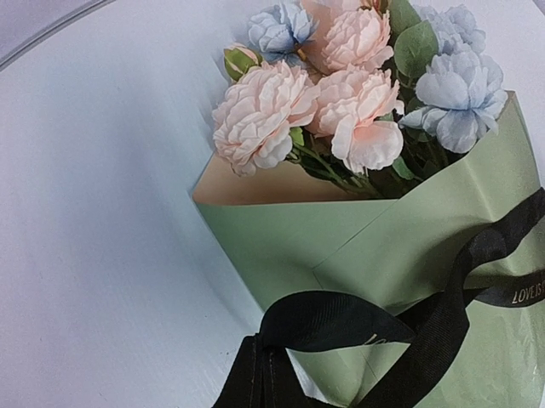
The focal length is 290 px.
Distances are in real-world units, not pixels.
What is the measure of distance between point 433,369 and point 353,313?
64 mm

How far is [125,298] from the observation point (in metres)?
0.178

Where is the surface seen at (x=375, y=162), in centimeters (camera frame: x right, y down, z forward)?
(6.1, -2.0, 15.2)

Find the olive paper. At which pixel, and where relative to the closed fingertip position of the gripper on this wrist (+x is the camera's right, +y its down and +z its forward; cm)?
(375, 246), offset (5.7, -2.7, 4.8)

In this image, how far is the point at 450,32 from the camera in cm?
17.1

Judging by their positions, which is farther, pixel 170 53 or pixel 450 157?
pixel 170 53

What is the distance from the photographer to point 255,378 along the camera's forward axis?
67mm

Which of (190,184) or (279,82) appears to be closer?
(279,82)

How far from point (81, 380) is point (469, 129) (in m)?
0.324

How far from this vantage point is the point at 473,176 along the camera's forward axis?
0.471ft

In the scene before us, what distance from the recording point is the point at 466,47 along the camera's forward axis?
158 millimetres

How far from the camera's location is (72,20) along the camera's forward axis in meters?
0.226

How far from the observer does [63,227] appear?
185mm

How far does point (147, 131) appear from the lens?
0.202m

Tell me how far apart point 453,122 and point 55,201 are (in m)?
0.289

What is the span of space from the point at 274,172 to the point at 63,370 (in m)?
0.230

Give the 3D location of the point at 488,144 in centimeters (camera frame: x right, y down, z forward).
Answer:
(13.8, -3.4, 14.0)
